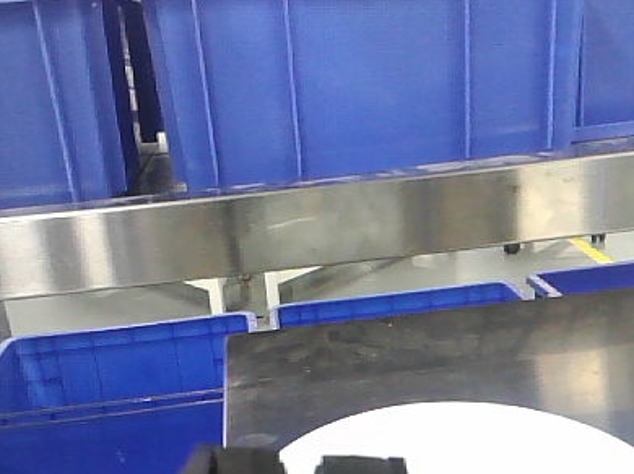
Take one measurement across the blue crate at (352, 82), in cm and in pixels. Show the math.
True span ≈ 32.5 cm
Edges: (158, 82), (574, 82)
Span in pixels = 574 - 158 = 416 px
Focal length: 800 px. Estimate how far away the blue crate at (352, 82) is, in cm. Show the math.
Distance from the camera = focal length × true span / span in pixels = 800 × 32.5 / 416 = 62.5 cm
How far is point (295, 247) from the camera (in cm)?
59.4
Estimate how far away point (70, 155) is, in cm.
61.6
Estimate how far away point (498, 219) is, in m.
0.594
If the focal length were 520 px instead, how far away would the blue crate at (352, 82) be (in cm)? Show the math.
Distance from the camera = focal length × true span / span in pixels = 520 × 32.5 / 416 = 40.6 cm
